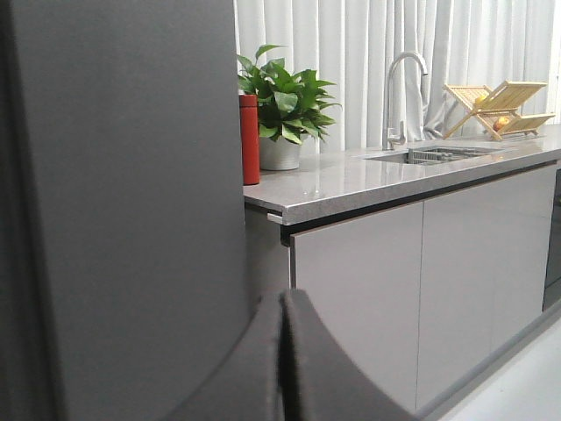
How much distance separates the camera from pixel (215, 224)? (Unit: metres) Just the number.
0.81

What's the extra depth of pixel (479, 376) beyond pixel (138, 98)? (Unit: metres) Just the number.
1.23

i need the depth for pixel (453, 367)
(Unit: metres) Just the number.
1.59

Find out if pixel (516, 366) is farther than 3 meters from the camera
(Y/N)
N

What's the distance from my viewpoint to pixel (31, 357)? (Unit: metres) Just the number.
0.44

